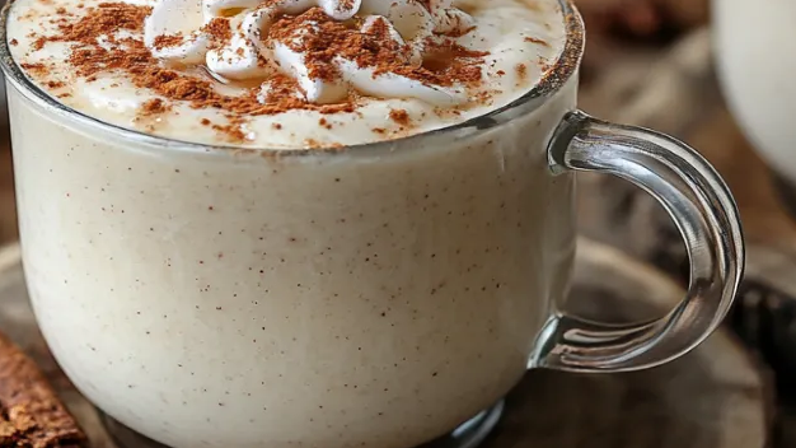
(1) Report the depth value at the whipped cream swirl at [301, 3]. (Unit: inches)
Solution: 18.7
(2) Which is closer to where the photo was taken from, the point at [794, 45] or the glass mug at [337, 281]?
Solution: glass mug at [337, 281]
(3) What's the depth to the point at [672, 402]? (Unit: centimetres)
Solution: 52.5
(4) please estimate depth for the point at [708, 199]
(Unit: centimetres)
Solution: 47.7
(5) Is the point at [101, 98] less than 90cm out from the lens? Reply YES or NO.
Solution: YES
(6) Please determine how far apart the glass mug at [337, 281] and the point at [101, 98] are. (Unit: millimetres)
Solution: 51
